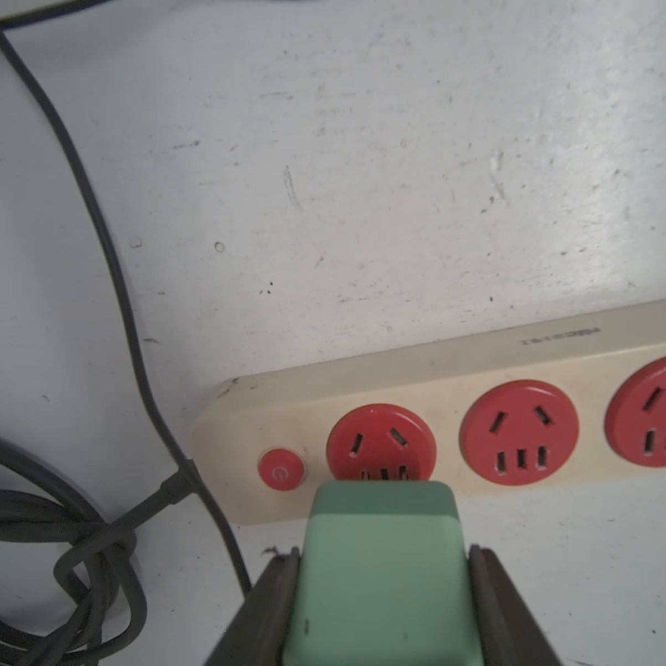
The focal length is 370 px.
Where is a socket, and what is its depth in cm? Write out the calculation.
Location: (381, 442)
Endpoints: (327, 441), (434, 442)
Apparent span = sqrt((434 - 327)^2 + (442 - 441)^2) = 107 px
Physical span: about 3.4 cm
Depth = focal length * physical span / apparent span = 370 * 3.4 / 107 = 11.8 cm
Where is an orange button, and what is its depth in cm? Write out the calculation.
Location: (281, 470)
Endpoints: (258, 469), (304, 469)
Apparent span = 304 - 258 = 46 px
Physical span: about 1.6 cm
Depth = focal length * physical span / apparent span = 370 * 1.6 / 46 = 12.9 cm
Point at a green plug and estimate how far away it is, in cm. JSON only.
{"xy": [381, 548], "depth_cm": 8.5}
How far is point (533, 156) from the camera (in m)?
0.116
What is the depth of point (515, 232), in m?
0.125
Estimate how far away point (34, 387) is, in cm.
16.2
